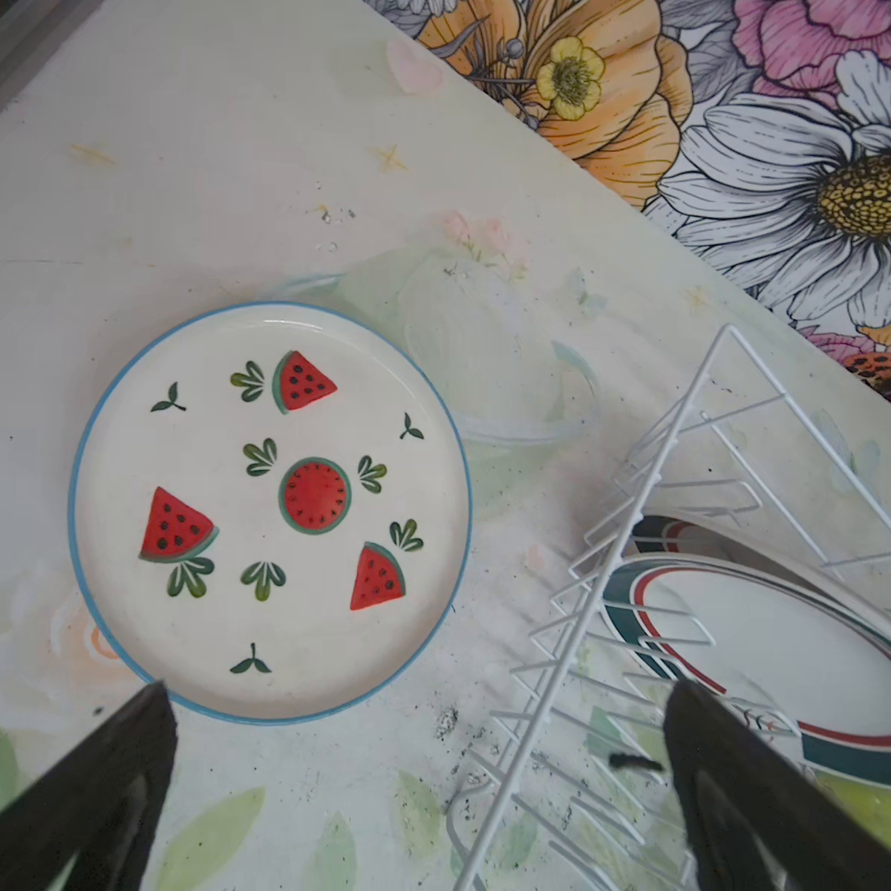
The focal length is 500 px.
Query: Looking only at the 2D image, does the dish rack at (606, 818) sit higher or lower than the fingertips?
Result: The dish rack at (606, 818) is lower in the 2D image.
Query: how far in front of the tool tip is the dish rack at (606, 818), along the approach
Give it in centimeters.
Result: Approximately 12.1 cm.
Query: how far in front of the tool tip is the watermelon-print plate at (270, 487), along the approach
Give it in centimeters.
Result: Approximately 17.0 cm.
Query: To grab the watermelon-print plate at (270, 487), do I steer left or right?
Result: For the watermelon-print plate at (270, 487), it's left.
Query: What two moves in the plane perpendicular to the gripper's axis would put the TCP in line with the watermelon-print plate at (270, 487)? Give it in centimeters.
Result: It's 8.0 cm to the left and 6.1 cm down in the gripper's frame.
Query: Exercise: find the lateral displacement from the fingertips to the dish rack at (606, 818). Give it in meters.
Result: Around 0.122 m to the right.
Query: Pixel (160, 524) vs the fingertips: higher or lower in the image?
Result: Pixel (160, 524) is higher in the image.
